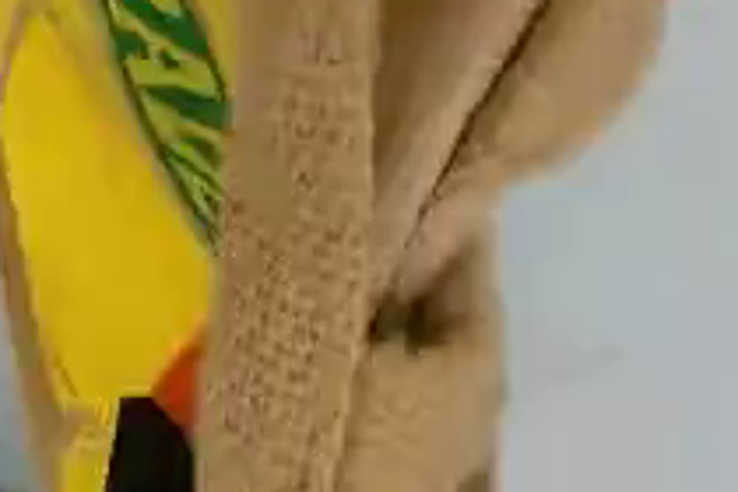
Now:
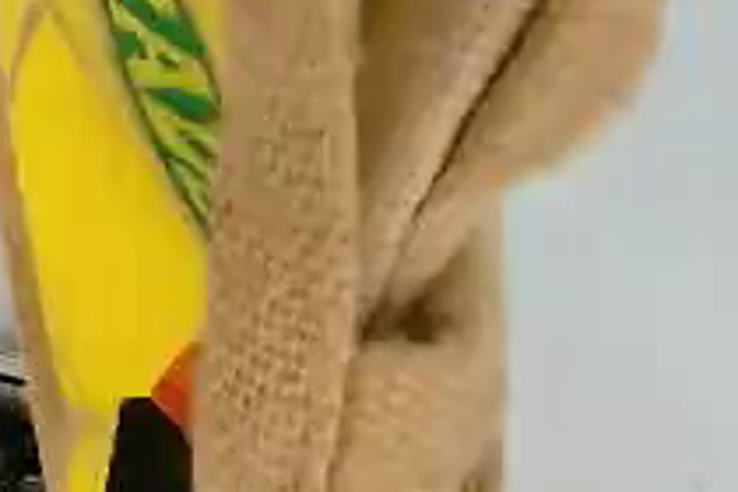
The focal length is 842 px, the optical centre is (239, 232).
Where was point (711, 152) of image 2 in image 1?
out of view
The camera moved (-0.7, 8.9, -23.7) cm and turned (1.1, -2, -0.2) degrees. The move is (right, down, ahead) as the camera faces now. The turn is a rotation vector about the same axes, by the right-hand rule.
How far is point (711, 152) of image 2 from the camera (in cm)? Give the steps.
Same point in image 1: out of view, so can't triangulate
Depth ≈ 86.7 cm
